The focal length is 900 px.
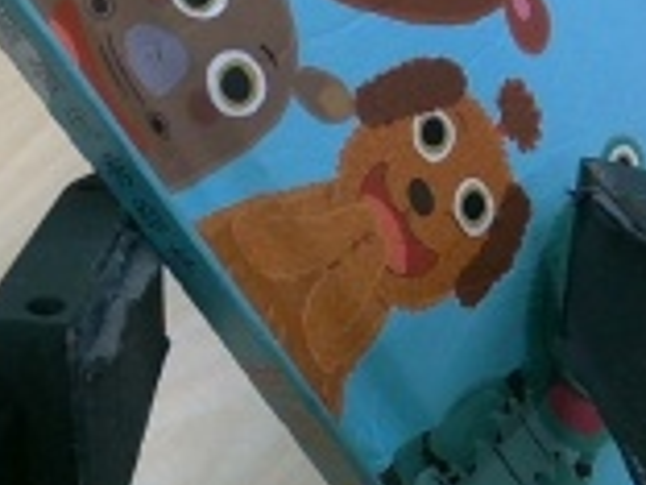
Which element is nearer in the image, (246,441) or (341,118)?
(341,118)

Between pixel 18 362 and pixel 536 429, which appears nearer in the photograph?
pixel 18 362

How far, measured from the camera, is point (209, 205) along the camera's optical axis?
7.7cm

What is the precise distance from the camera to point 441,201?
0.299 feet

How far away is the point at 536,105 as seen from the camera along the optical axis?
98 mm

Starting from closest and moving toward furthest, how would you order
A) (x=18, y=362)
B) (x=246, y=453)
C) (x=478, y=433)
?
(x=18, y=362) → (x=478, y=433) → (x=246, y=453)

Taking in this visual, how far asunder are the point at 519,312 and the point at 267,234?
32 mm

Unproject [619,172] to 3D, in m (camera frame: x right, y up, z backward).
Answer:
(0.031, 0.008, -0.096)

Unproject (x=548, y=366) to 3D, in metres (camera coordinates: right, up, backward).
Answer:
(0.024, -0.013, -0.099)

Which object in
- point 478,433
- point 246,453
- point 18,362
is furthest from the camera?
point 246,453

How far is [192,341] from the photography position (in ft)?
0.805

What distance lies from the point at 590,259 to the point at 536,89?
0.064ft

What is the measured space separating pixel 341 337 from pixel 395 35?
1.18 inches

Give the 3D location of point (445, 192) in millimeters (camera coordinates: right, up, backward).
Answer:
(12, 5, -91)

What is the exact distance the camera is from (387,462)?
8.8 centimetres

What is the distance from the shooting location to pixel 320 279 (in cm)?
8.3

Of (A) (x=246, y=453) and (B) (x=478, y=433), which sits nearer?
(B) (x=478, y=433)

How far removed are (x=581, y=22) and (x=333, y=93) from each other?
0.035m

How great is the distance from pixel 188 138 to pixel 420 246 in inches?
1.05

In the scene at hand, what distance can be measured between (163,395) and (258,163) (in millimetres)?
167

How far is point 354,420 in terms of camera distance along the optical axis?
8.5cm

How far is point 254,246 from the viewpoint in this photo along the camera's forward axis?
0.261 ft

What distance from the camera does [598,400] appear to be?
92 mm
